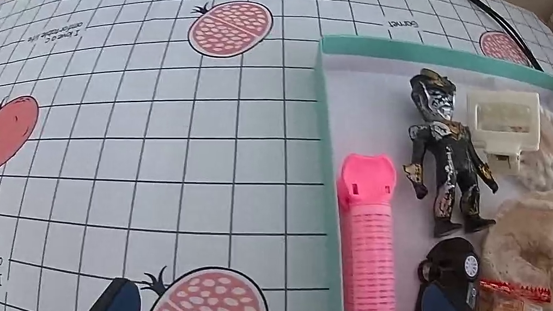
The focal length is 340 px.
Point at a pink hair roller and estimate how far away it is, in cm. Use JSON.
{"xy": [368, 275], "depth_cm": 14.2}
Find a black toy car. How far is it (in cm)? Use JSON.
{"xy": [447, 265], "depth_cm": 14.8}
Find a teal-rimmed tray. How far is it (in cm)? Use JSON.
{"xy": [327, 117], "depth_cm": 17.3}
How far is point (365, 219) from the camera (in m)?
0.151
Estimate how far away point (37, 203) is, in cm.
17.4
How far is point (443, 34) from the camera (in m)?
0.249
